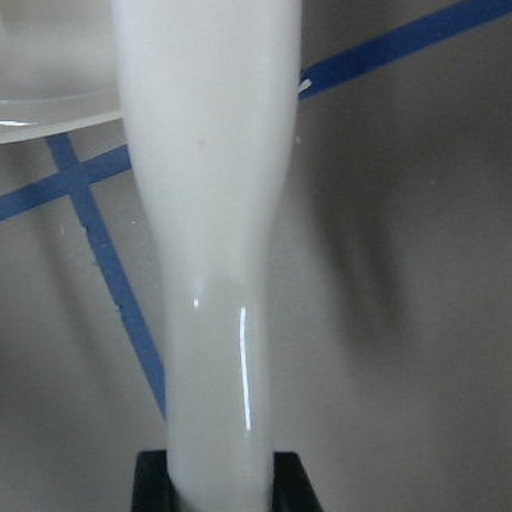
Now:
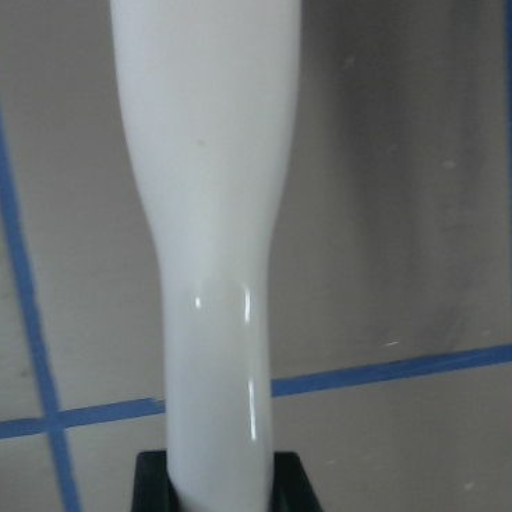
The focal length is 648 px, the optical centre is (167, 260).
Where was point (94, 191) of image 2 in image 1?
out of view
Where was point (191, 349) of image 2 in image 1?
moved
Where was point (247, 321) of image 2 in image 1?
moved
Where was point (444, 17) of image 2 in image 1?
out of view
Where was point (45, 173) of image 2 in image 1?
out of view
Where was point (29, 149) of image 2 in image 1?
out of view
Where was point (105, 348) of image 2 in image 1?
out of view
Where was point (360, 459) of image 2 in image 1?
out of view
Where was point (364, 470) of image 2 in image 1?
out of view
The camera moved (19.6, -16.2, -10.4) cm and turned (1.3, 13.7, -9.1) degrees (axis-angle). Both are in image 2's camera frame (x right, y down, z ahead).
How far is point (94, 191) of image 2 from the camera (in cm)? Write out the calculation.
Same point in image 1: out of view, so can't triangulate
Estimated depth ~ 31.1 cm
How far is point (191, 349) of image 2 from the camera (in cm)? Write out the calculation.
Same point in image 1: it moved, so can't triangulate
Estimated depth ~ 13.8 cm
